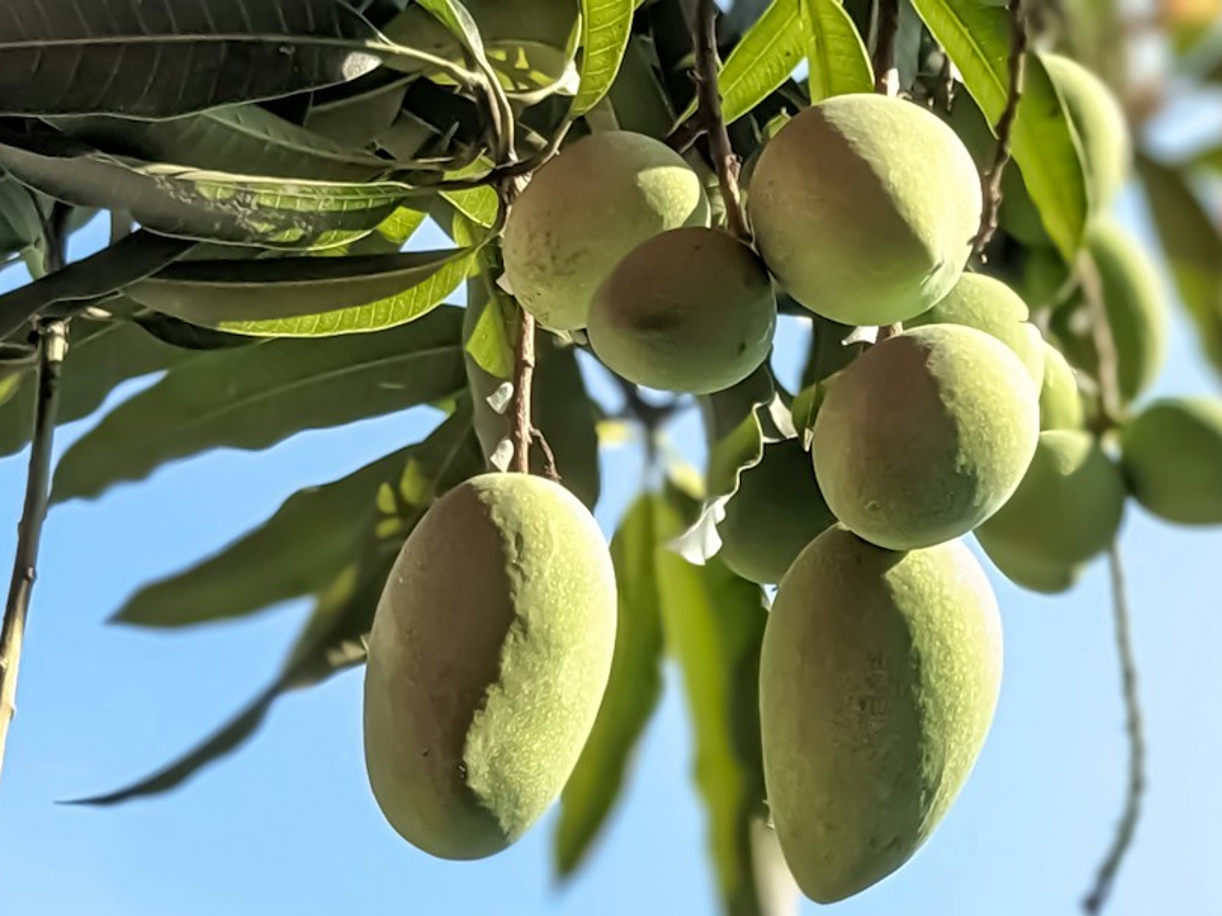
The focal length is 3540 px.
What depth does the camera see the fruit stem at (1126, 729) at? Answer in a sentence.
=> Seen from the camera, the fruit stem at (1126, 729) lies at a depth of 37.3 in.
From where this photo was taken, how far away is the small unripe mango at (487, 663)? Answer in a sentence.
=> The camera is separated from the small unripe mango at (487, 663) by 30.0 in.
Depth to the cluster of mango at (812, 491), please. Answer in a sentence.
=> Measured from the camera, the cluster of mango at (812, 491) is 33.0 in away.
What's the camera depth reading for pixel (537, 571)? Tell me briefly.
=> Pixel (537, 571) lies at roughly 30.4 in from the camera.
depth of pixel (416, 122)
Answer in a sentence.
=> The distance between the camera and pixel (416, 122) comes out to 34.5 in.
